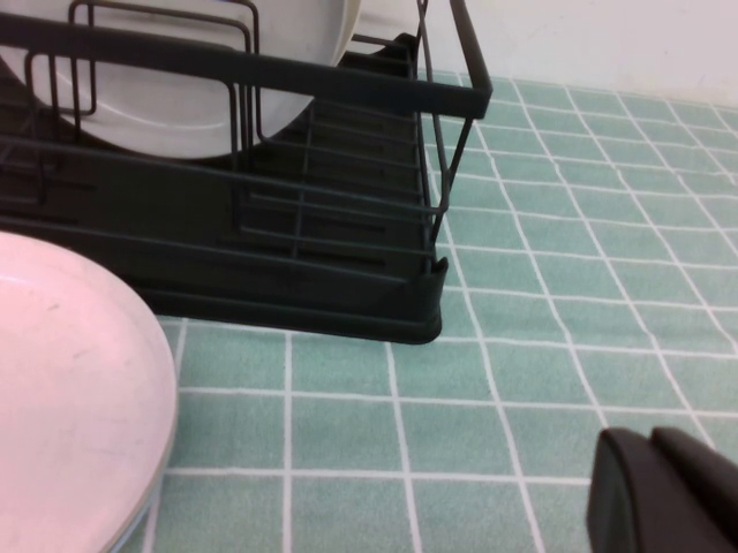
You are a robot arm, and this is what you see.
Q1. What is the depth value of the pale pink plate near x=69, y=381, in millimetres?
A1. 291 millimetres

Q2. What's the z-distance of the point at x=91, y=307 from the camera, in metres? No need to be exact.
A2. 0.31 metres

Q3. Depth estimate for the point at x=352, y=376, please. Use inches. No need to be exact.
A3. 13 inches

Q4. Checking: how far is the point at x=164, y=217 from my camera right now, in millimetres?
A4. 361 millimetres

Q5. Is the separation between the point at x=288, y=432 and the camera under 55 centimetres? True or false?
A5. true

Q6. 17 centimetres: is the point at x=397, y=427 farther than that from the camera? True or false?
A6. true

